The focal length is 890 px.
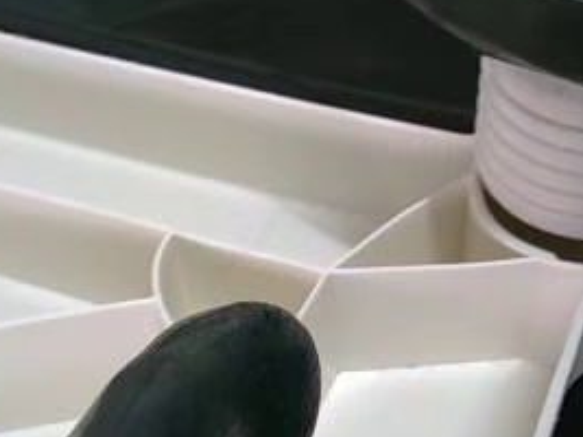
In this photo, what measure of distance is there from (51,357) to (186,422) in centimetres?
11.3

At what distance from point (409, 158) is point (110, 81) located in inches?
3.13

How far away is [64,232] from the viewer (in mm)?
202

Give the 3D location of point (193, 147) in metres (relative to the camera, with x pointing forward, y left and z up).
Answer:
(0.238, 0.024, 0.018)

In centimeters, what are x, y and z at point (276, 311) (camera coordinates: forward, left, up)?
(9.5, 0.1, -1.0)

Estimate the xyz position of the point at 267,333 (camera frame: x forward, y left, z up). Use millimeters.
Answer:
(90, 2, -12)

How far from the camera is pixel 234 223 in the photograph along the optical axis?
0.751ft

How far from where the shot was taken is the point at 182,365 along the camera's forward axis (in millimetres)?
80

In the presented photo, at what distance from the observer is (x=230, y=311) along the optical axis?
0.093 metres

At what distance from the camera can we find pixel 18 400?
0.182 m

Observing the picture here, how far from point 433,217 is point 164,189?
85 mm

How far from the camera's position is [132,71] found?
23.2 centimetres

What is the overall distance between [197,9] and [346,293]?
0.181 meters

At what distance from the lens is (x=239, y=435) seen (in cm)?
7.9

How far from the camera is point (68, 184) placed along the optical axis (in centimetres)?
24.4

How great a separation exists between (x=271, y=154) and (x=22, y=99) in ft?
0.233

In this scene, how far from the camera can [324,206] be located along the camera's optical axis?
0.755ft
